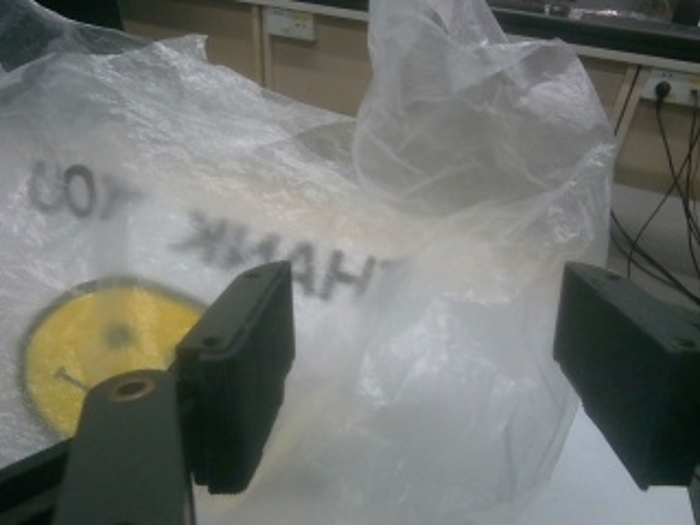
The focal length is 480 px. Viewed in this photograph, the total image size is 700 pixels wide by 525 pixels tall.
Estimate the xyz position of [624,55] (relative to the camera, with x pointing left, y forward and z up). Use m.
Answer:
(-0.760, 1.255, 0.573)

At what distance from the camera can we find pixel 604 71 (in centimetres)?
132.3

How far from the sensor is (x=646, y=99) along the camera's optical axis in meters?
1.31

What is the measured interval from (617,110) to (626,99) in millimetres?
37

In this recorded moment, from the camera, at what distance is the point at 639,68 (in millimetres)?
1281

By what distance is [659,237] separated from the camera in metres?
1.71

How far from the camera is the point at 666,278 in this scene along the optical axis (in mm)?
1605

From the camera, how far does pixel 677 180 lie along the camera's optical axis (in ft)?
4.36

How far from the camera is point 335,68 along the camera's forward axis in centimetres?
163.7

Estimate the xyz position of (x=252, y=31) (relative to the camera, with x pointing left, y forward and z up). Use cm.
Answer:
(33.4, 167.3, 80.2)

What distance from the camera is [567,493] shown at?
24.9 cm

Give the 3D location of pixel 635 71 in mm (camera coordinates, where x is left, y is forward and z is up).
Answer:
(-813, 1289, 546)

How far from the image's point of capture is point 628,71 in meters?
1.30
